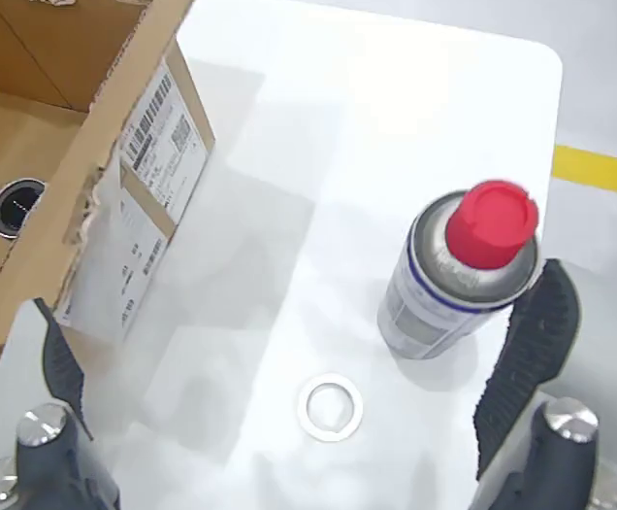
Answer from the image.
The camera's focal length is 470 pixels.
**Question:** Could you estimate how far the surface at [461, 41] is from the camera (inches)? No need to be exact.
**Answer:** around 18 in

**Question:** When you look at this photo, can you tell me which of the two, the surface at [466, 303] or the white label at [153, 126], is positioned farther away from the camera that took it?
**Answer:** the white label at [153, 126]

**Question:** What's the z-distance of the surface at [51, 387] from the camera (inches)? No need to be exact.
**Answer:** around 3 in

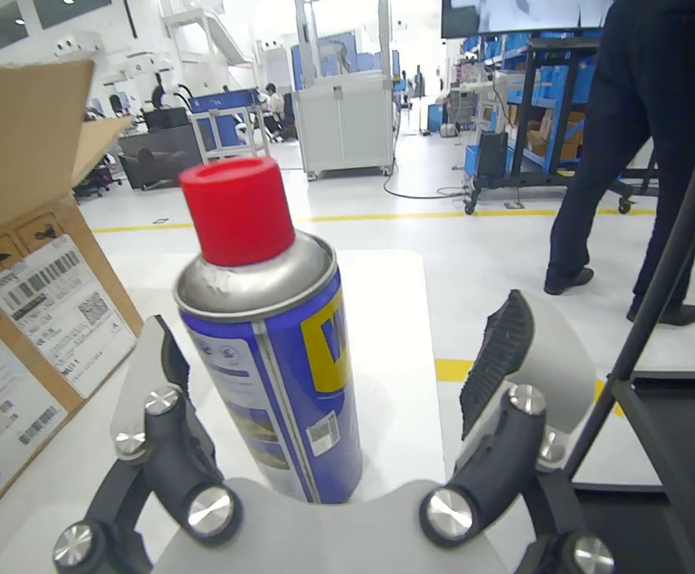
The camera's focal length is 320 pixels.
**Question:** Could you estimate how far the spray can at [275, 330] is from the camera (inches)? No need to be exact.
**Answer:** around 4 in

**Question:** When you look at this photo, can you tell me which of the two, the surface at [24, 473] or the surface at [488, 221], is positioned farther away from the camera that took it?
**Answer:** the surface at [488, 221]

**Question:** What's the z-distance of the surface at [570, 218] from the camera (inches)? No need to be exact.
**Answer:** around 45 in

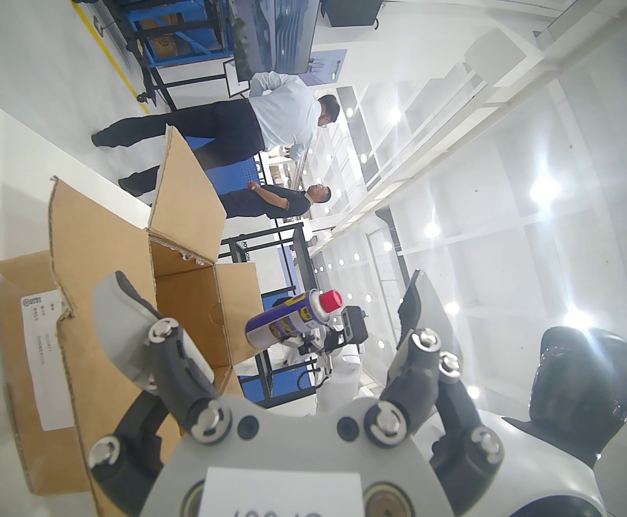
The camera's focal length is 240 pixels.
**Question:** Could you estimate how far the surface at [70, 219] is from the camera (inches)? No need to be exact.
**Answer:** around 6 in

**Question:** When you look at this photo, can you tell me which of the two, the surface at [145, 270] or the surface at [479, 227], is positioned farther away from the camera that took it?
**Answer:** the surface at [479, 227]

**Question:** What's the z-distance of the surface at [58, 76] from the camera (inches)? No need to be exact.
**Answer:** around 43 in

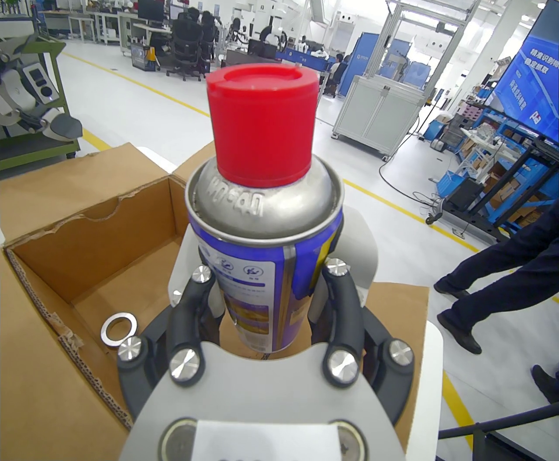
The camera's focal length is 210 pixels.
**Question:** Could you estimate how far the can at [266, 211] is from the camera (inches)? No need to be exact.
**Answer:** around 3 in

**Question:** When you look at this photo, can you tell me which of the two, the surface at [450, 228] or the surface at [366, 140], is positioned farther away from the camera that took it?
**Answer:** the surface at [366, 140]

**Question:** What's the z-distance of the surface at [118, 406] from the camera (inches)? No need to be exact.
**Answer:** around 6 in

